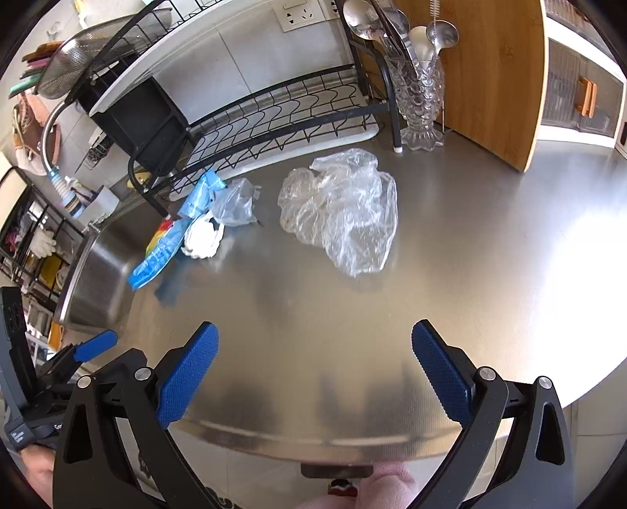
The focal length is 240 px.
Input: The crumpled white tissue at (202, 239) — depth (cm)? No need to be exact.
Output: 28 cm
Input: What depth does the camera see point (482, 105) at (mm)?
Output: 195 mm
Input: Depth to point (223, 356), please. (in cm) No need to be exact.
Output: 21 cm
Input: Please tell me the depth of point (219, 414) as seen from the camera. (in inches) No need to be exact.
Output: 7 in
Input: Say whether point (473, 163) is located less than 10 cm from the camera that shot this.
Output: no
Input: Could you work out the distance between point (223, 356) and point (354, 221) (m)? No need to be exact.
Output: 0.18 m
